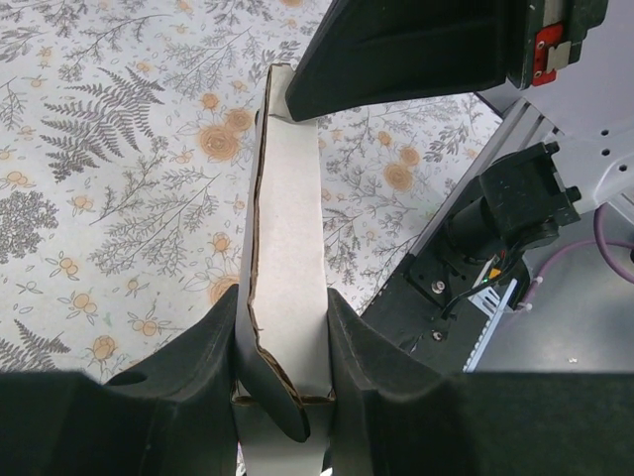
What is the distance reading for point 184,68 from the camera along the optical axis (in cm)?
48.4

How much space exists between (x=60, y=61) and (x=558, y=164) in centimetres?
49.9

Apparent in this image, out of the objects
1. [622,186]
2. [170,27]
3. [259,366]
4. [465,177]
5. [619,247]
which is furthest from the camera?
[619,247]

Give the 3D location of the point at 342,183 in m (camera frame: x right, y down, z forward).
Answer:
(0.028, -0.063, 0.499)

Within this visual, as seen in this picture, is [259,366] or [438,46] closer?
[259,366]

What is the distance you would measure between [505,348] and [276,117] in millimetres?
420

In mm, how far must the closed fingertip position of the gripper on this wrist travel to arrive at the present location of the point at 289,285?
28

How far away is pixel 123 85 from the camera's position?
446 millimetres

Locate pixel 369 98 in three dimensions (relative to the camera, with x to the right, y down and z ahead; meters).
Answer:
(0.020, -0.055, 0.170)

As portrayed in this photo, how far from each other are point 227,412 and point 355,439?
0.032m

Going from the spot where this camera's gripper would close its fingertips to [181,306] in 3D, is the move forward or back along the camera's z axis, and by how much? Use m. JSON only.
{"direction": "forward", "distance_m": 0.228}

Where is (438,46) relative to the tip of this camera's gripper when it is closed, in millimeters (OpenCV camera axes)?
(54, -89, 6)

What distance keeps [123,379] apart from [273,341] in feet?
0.144

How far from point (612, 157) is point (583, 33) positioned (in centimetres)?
28.4

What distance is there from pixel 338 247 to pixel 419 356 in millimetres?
140

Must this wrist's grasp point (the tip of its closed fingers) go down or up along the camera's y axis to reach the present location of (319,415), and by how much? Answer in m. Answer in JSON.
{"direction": "down", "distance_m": 0.022}

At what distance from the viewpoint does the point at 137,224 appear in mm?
392

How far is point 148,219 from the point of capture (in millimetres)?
397

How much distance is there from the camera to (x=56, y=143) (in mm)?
394

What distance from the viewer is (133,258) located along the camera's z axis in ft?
1.240

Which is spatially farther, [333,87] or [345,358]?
[333,87]

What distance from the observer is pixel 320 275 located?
5.03 inches

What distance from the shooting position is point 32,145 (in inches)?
15.14

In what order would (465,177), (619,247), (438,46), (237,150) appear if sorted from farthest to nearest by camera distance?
(619,247) > (465,177) > (237,150) > (438,46)

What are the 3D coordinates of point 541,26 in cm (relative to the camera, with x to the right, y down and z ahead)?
(6.9, -6.5, 13.5)

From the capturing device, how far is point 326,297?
12.3cm

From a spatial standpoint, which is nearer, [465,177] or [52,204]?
[52,204]
